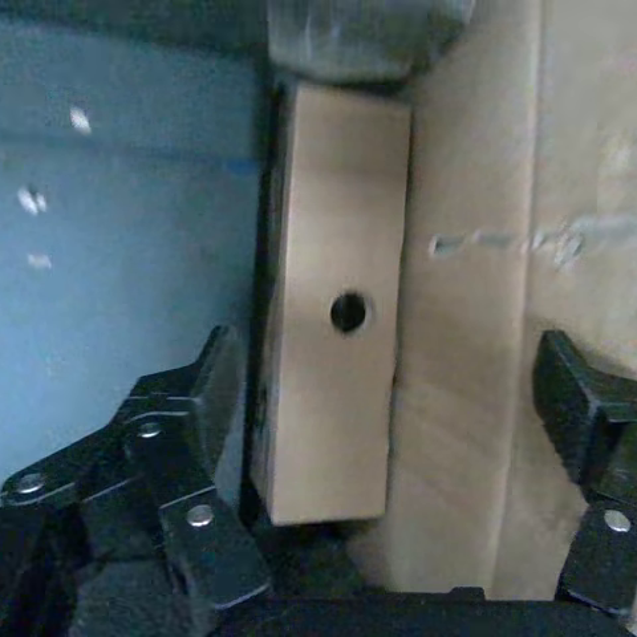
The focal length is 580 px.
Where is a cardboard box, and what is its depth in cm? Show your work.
Location: (319, 443)
Endpoints: (315, 521), (345, 92)
Apparent size = √((345 − 315)² + (521 − 92)²) = 430 px
Physical size ≈ 16.2 cm
Depth = focal length × physical size ÷ apparent size = 580 × 16.2 ÷ 430 = 21.9 cm
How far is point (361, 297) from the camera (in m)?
0.225
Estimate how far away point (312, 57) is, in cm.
20.1
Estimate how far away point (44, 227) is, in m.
0.227
